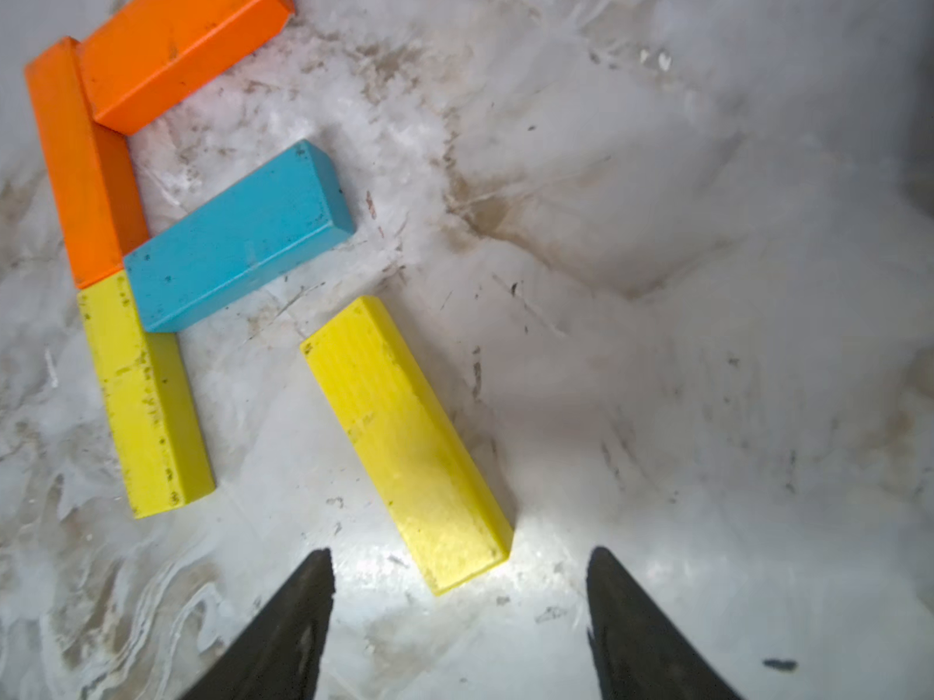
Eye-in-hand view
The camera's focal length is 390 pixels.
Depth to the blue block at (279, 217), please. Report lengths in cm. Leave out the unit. 13.2
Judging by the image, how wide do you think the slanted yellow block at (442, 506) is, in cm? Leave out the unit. 3.1
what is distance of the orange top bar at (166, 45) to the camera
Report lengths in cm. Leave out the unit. 14.2
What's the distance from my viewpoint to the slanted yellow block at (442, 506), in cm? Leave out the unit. 12.2
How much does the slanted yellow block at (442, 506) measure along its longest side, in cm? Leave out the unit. 8.8
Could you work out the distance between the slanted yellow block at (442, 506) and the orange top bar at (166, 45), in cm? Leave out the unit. 18.0
